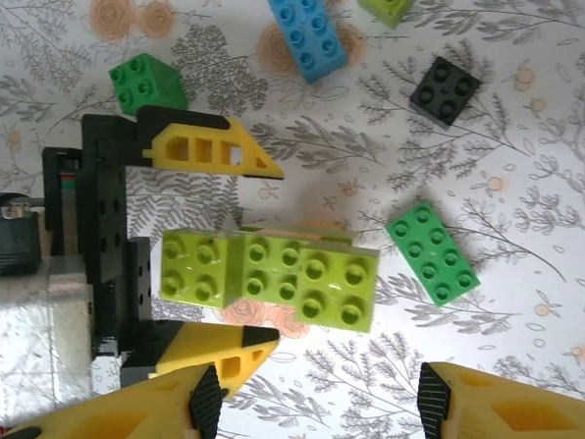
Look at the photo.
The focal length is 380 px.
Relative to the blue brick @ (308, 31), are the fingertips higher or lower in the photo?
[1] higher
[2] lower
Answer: 2
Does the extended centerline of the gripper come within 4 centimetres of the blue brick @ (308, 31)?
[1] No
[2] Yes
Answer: 1
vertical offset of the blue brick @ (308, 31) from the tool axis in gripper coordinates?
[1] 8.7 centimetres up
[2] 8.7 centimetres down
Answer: 1
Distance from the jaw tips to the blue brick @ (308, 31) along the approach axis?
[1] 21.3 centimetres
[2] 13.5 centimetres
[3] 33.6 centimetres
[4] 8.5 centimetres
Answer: 1
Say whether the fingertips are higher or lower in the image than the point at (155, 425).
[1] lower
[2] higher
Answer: 2
